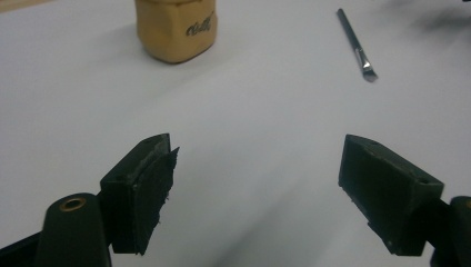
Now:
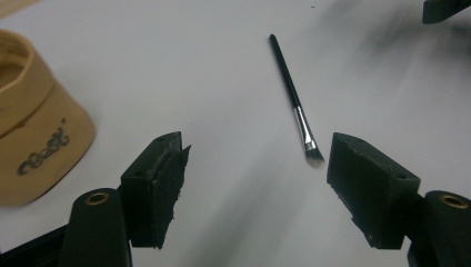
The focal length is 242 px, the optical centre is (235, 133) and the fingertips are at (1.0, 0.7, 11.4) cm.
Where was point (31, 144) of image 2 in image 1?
[198, 15]
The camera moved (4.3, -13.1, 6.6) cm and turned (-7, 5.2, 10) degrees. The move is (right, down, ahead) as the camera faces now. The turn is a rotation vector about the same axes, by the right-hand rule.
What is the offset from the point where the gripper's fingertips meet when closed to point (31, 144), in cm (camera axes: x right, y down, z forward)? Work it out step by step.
In image 1: (198, 15)
Lens distortion: small
With the camera's turn undone = (198, 15) rotated by (7, -5.2, -10) degrees = (147, -16)
Parallax in y = -16 - 144 = -160 px
Pixels from centre = -16 - 133 = -149 px
Depth = (focal length * move down - pixels from centre * move ahead) / parallax = (242 * (-13.1) - (-149) * 6.6) / (-160) = (-3170.2 - (-983.4)) / (-160) = -2186.8 / (-160) = 13.7 cm
Right of the camera: about -11.7 cm
Down from the camera: about 0.6 cm
From the fingertips = (right, down, depth) - fingertips = (-11.7, 0.6, 13.7) - (1.0, 0.7, 11.4) = (-12.7, -0.1, 2.3) cm
Between the fingers? no
